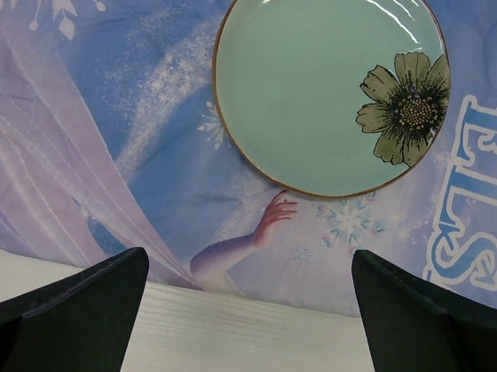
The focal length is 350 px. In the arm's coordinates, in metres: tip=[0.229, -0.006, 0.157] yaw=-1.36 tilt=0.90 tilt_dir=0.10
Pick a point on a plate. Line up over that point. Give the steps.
Plate: at (332, 86)
Where the gripper would land: (233, 237)
Error right in the image ≈ 0.082 m
Error up in the image ≈ 0.129 m
Image right, in the arm's axes = (cos(yaw), sin(yaw)) = (cos(-1.36), sin(-1.36)) = (0.209, -0.978)
Image up, in the arm's axes = (-sin(yaw), cos(yaw)) = (0.978, 0.209)
Move = error right · image right + error up · image up = 0.082 · (0.209, -0.978) + 0.129 · (0.978, 0.209) = (0.143, -0.053) m
Target = tip + move = (0.229, -0.006) + (0.143, -0.053) = (0.372, -0.059) m
Distance to move = √(0.143² + (-0.053)²) = 0.153 m
Lined up already (within 0.02 m)? 0.153 ≥ 0.02, so no
